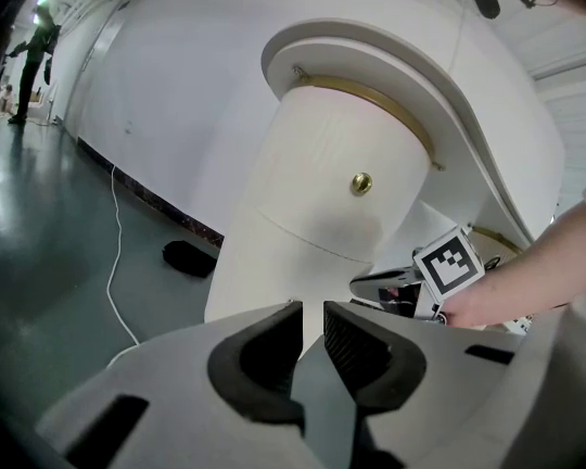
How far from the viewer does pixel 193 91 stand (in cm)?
66.6

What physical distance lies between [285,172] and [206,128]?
2.639 ft

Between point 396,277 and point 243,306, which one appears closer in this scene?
point 396,277

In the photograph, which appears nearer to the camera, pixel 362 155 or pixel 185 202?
pixel 362 155

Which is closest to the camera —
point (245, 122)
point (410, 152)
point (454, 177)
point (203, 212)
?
point (410, 152)

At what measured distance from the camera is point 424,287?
0.166 m

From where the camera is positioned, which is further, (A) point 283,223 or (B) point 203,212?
(B) point 203,212

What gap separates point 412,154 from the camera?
0.194m

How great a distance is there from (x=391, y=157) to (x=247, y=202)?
0.812ft

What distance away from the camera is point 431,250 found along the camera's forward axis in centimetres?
16.0

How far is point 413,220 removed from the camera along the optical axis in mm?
721

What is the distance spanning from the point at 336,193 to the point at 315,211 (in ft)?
0.129

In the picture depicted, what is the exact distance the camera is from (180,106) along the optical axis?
2.297 feet

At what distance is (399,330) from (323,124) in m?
0.245

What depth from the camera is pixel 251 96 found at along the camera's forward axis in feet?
2.123

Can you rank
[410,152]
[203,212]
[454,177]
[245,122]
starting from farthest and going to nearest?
1. [203,212]
2. [245,122]
3. [454,177]
4. [410,152]

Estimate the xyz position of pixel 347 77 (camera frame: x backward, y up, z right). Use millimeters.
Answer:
(-171, 231, 74)

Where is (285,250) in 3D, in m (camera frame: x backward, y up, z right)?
(-0.259, -0.025, -0.011)

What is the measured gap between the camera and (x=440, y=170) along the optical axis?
27.8 cm

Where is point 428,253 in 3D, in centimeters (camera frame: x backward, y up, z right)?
(-16.3, -2.7, 16.6)

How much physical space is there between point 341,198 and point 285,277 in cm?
15.6

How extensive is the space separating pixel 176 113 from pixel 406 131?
45.15 inches

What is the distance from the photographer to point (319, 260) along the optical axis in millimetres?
254
